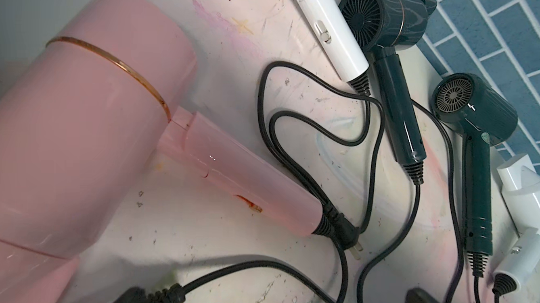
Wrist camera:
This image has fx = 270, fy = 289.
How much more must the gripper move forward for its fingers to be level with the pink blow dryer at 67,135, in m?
0.043 meters
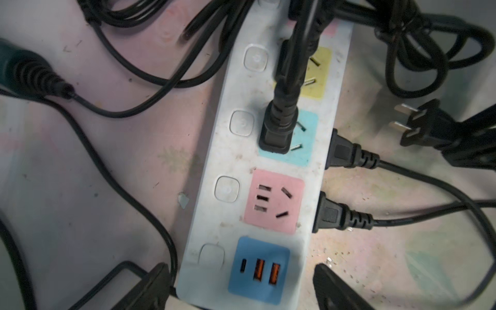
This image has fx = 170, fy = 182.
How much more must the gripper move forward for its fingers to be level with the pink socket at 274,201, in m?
0.025 meters
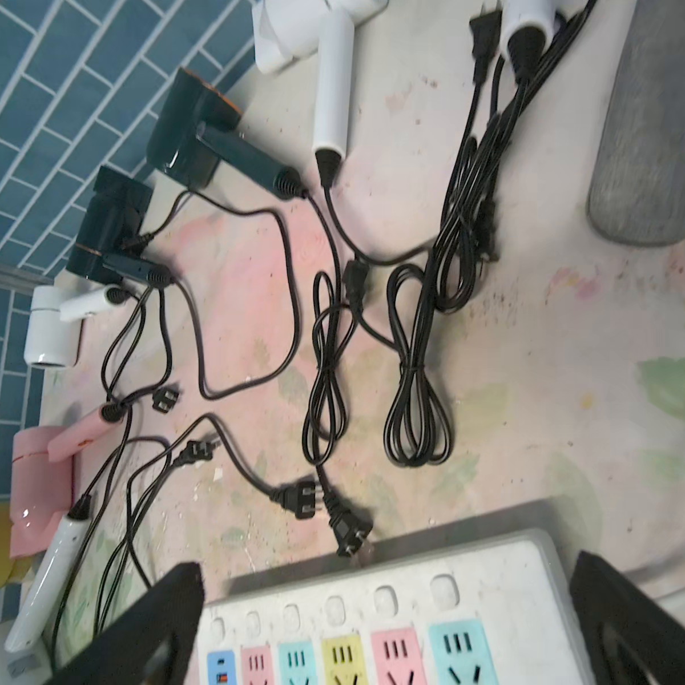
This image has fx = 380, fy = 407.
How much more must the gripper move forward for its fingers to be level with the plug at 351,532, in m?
0.132 meters
